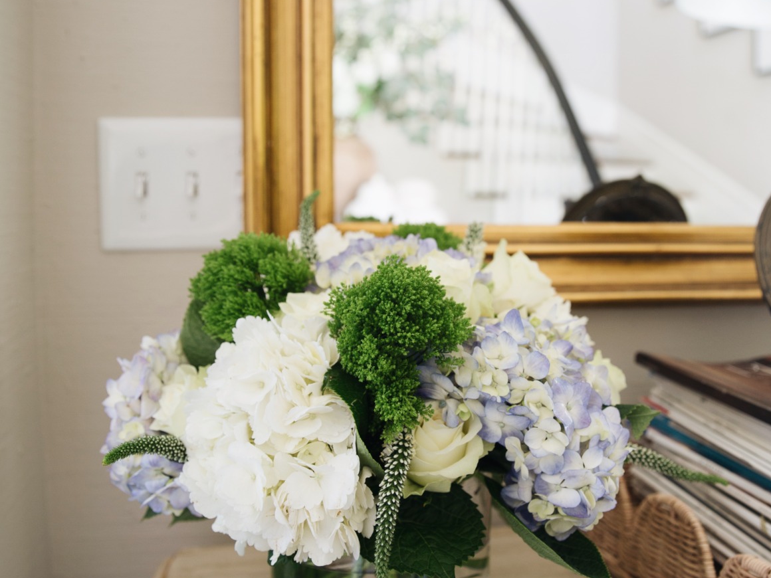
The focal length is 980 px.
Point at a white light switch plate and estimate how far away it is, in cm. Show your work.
Location: (169, 181)
Edges: (102, 188), (241, 173)
Span in the image = √((241 - 102)² + (188 - 173)²) = 140 px
Physical span ≈ 11.8 cm
Distance from the camera = focal length · physical span / span in the image = 980 · 11.8 / 140 = 82.6 cm
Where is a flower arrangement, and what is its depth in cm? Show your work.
Location: (378, 423)
Edges: (111, 383), (681, 471)
Span in the image = √((681 - 111)² + (471 - 383)²) = 577 px
Physical span ≈ 33.2 cm
Distance from the camera = focal length · physical span / span in the image = 980 · 33.2 / 577 = 56.4 cm
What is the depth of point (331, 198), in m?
0.842
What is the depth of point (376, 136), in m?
0.875
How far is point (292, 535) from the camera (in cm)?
53.8
